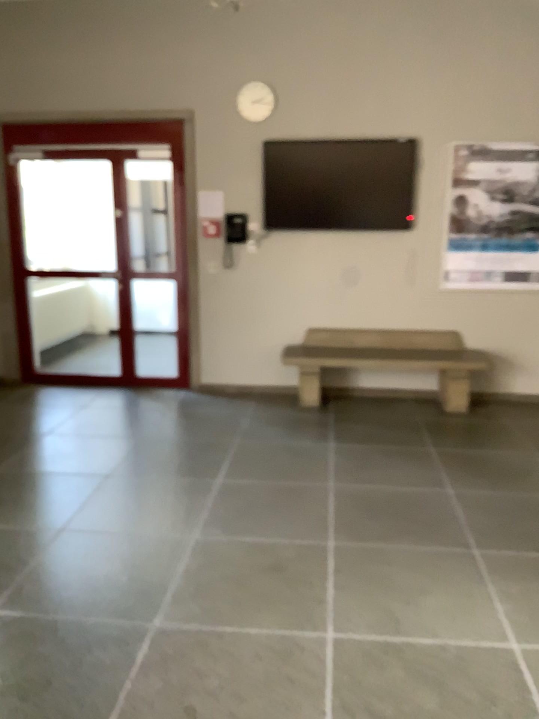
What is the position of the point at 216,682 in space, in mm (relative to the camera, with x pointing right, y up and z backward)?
(-178, -1128, -2062)

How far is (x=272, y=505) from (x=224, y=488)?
35 cm

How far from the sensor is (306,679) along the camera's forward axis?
2.07 m

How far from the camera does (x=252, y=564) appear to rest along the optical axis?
2.77 metres

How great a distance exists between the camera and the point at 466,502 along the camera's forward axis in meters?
3.36

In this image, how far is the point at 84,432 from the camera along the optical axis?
4457 mm

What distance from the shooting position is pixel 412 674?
2102 millimetres

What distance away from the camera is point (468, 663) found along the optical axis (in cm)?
216

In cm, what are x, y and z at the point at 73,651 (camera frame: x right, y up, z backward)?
(-72, -110, -222)

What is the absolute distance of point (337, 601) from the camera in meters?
2.50

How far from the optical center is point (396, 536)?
3.01 meters

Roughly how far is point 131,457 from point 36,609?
1.59 m

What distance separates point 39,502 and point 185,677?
1616 millimetres

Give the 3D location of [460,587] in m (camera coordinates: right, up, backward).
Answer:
(0.83, -1.01, -2.60)

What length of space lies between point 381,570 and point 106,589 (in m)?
1.21

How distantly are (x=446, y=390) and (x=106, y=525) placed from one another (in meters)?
2.96

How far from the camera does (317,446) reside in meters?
4.22
